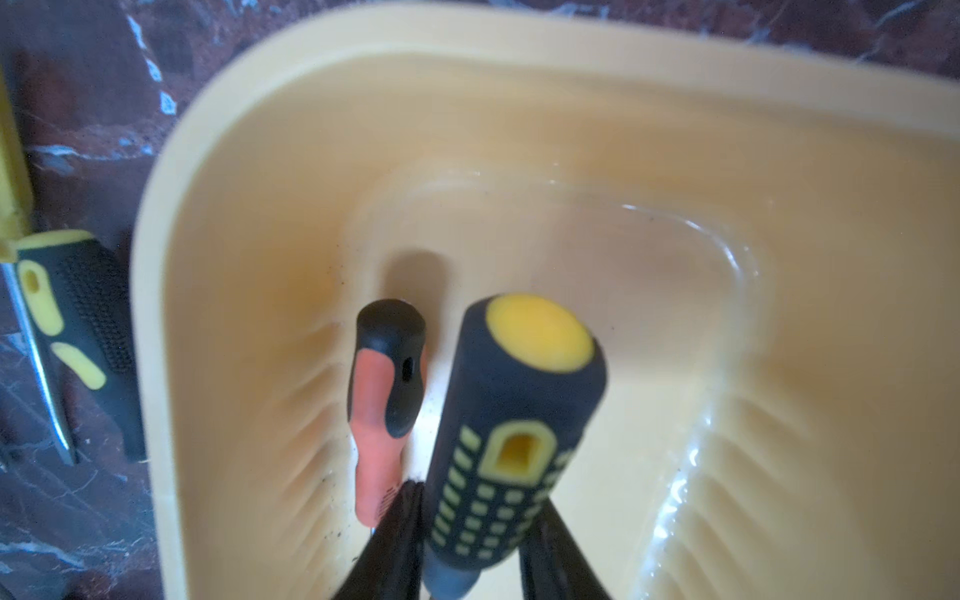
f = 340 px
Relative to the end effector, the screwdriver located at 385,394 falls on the left.
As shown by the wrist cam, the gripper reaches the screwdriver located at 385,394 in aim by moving up.
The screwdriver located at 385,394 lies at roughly 0.10 meters from the camera.
